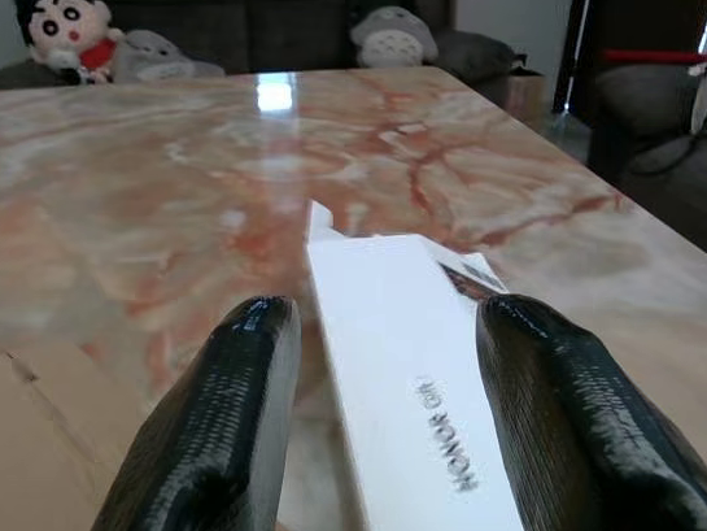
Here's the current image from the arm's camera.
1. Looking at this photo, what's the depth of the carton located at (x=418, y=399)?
It's roughly 176 mm from the lens.
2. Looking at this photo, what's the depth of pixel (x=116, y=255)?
It's roughly 335 mm from the lens.
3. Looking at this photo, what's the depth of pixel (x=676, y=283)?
It's roughly 300 mm from the lens.
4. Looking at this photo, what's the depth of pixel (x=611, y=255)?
It's roughly 327 mm from the lens.
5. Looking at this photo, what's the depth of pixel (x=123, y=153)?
It's roughly 502 mm from the lens.
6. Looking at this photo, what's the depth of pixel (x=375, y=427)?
It's roughly 165 mm from the lens.
